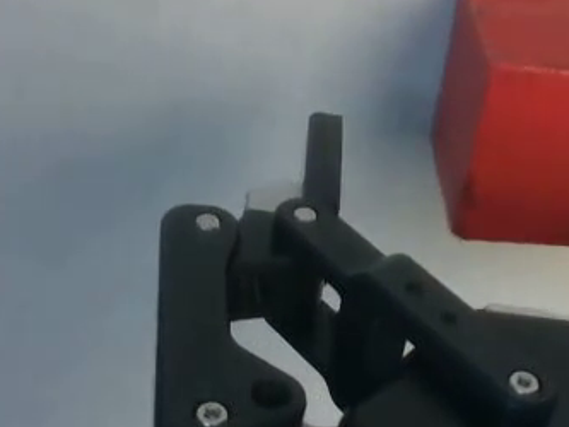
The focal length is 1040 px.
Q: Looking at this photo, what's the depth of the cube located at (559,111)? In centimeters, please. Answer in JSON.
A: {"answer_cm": 24}
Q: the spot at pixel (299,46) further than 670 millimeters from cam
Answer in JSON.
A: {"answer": false}
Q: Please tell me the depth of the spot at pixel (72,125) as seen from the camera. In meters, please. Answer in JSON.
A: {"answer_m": 0.31}
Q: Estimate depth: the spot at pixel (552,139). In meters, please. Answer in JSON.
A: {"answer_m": 0.25}
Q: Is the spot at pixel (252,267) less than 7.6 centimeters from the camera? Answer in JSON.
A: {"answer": false}
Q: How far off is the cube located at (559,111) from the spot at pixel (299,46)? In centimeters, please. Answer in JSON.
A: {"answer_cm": 8}
